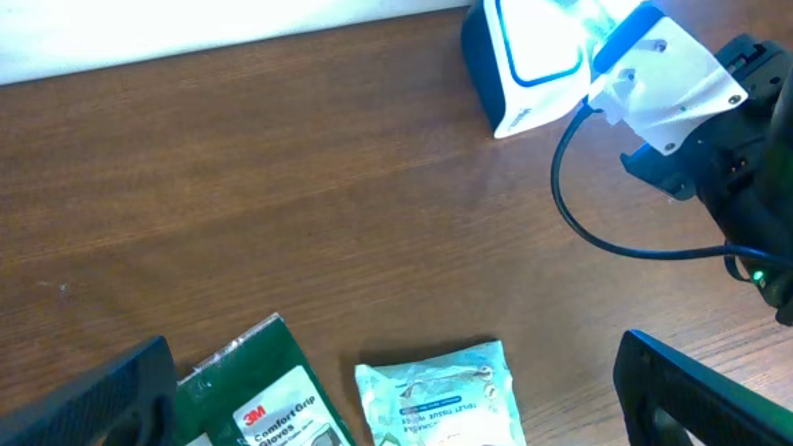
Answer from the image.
Q: Left or right: where is the packet at pixel x=438, y=401 relative to the jaws?
A: Right
Q: What vertical correction in the tool frame aligns the tool tip with the packet at pixel x=438, y=401 in centimetres? Roughly is fine.
A: Down by 22 cm
Q: Along the gripper's pointing direction, would the packet at pixel x=438, y=401 lie beyond a 40 cm advance?
A: No
